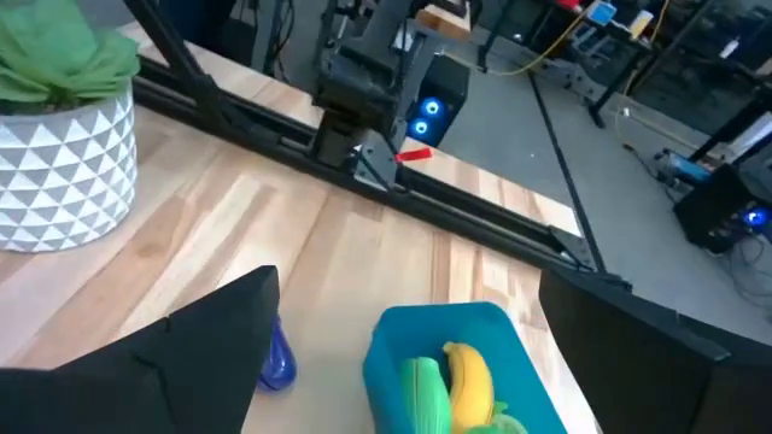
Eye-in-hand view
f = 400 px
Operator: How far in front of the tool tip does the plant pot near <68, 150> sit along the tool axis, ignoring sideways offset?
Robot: 16.0 centimeters
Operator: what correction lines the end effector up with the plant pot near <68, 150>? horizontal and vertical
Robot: Left: 21.9 centimeters, up: 0.6 centimeters
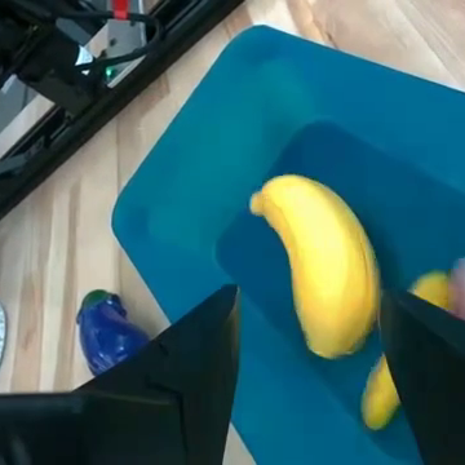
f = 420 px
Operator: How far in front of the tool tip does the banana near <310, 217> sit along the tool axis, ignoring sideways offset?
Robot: 8.1 centimeters
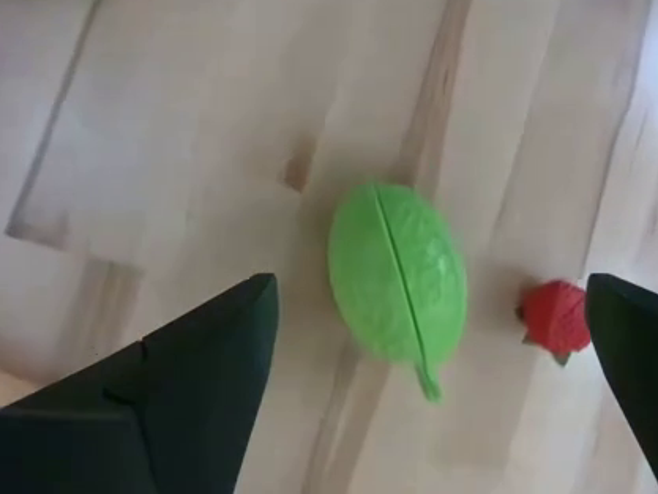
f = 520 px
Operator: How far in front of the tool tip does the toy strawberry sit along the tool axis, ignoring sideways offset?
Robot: 9.4 centimeters
